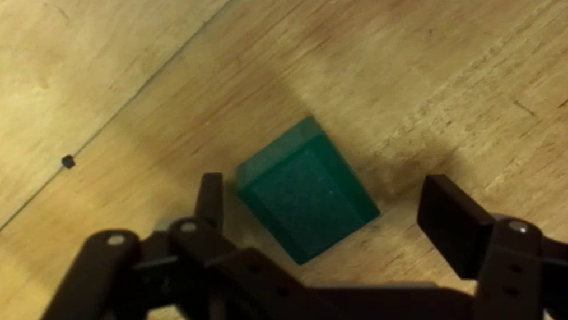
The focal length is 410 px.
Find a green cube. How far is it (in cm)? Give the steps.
Location: (307, 193)
Opposite edges: (267, 144), (337, 242)
Apparent size = √((337 - 267)² + (242 - 144)²) = 120 px
True size ≈ 4.6 cm
Distance = focal length × true size / apparent size = 410 × 4.6 / 120 = 15.7 cm
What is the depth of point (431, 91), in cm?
15.7
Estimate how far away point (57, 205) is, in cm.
17.3
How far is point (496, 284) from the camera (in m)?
0.089
